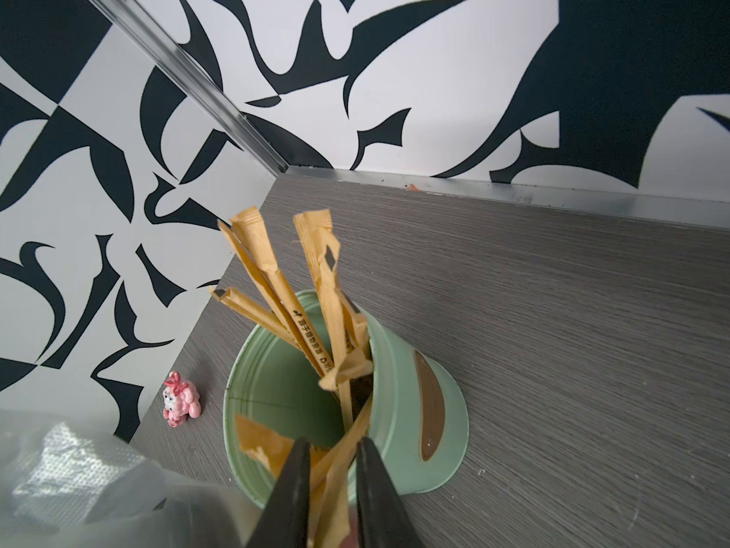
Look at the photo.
### Tell me how far the end effector's fingertips are from the toy at <179, 392>. I need it in cm.
About 40.7 centimeters.

### Measure how far the mint-green holder at <273, 391> is from the gripper's fingertips. I need it in cm.
About 12.7 centimeters.

### left or right to line up w/ the brown paper stick at <246, 221>?
Left.

### Determine if the end effector, advanced 4 centimeters along its pointing direction, would still be short of the brown paper stick at <246, 221>.
Yes.

